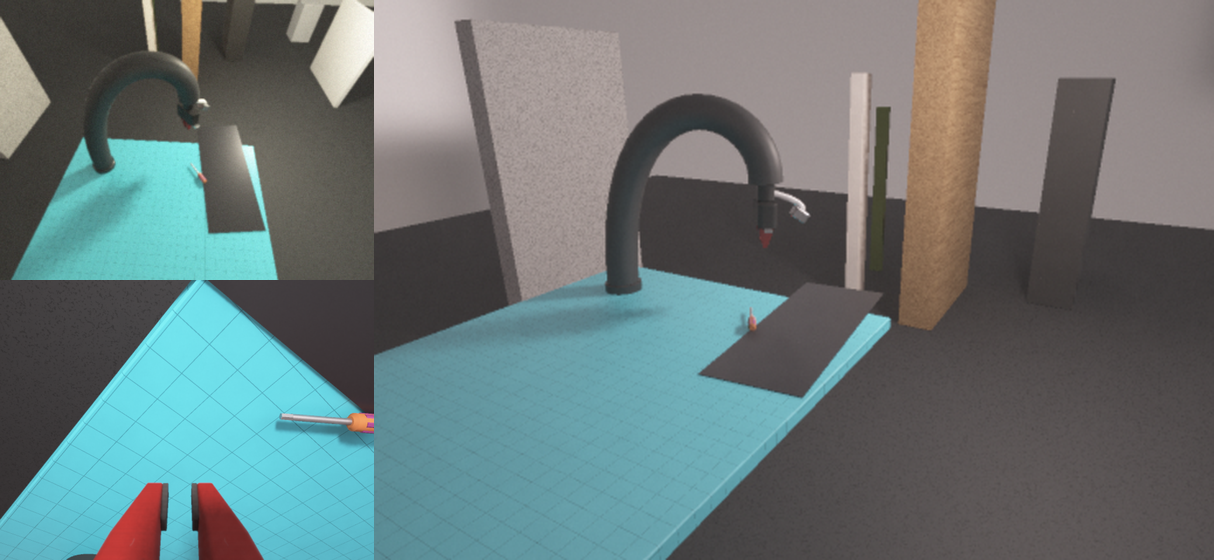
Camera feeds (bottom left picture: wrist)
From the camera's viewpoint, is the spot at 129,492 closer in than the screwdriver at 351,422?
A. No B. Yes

A. No

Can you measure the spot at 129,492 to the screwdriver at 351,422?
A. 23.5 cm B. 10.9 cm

A. 23.5 cm

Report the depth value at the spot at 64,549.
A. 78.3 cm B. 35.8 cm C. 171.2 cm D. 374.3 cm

B. 35.8 cm

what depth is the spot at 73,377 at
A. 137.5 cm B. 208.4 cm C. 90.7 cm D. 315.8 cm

C. 90.7 cm

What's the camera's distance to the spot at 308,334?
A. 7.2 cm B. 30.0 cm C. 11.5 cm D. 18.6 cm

D. 18.6 cm

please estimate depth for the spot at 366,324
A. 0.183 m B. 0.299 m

A. 0.183 m

